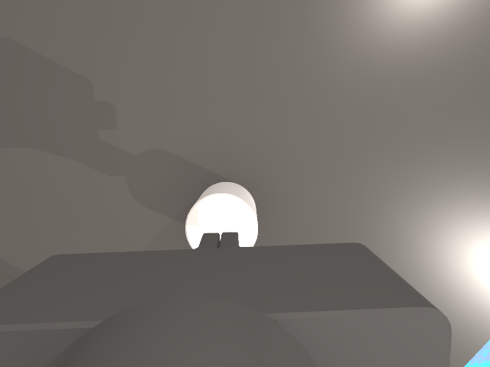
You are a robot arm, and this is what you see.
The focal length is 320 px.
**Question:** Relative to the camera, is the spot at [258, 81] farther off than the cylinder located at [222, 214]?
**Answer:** yes

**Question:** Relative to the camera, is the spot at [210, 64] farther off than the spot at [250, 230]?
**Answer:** yes

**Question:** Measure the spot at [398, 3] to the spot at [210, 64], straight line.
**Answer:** approximately 11.8 cm

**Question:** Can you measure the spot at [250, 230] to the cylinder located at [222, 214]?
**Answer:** approximately 1.7 cm

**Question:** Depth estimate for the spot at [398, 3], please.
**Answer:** approximately 19.4 cm

